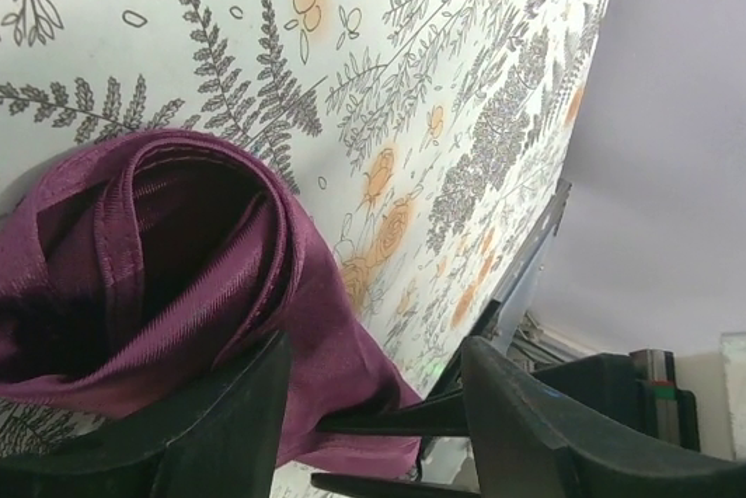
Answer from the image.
Input: Is the purple napkin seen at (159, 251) right of the gripper or left of it?
Output: Left
